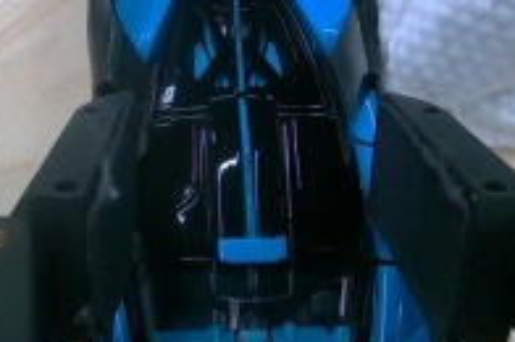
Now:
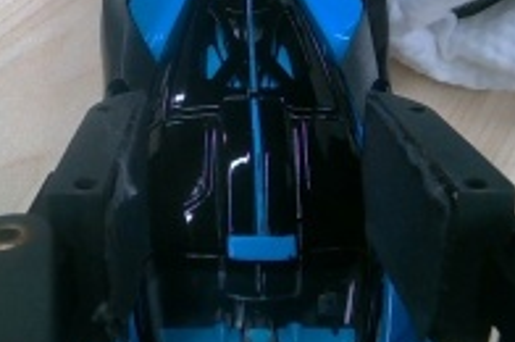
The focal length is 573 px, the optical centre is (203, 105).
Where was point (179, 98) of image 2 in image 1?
[168, 99]
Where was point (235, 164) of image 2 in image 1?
[225, 165]
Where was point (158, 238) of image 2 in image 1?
[150, 241]
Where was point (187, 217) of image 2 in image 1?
[180, 219]
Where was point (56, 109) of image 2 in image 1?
[46, 114]
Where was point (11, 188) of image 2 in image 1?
[2, 196]
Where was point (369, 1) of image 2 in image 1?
out of view
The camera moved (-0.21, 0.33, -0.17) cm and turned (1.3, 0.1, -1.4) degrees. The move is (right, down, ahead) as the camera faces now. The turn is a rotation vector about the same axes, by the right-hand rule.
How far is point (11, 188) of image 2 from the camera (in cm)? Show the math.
Same point in image 1: (2, 196)
Lens distortion: small
Corrected for the turn = (2, 196) rotated by (-1.3, -0.1, 1.4) degrees = (-2, 204)
Parallax in y = 204 - 188 = 16 px
Pixels from centre = 204 - 105 = 99 px
Depth = (focal length * move down - pixels from centre * move ahead) / parallax = (573 * 0.33 - 99 * (-0.17)) / 16 = (189.09 - (-16.83)) / 16 = 205.92 / 16 = 12.9 cm
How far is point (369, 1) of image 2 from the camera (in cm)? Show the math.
Same point in image 1: out of view, so can't triangulate
Depth: about 12.0 cm
